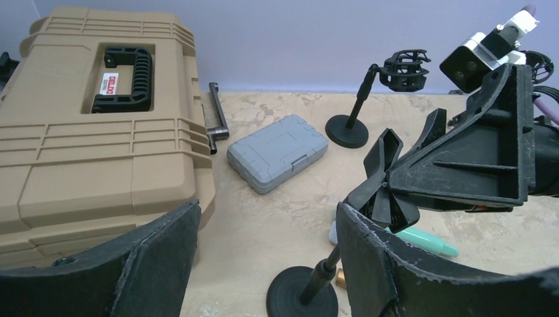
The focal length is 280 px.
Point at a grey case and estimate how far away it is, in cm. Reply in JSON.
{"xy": [276, 152], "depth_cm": 56.6}
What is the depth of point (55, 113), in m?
0.315
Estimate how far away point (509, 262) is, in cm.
53.9
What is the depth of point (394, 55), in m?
0.557
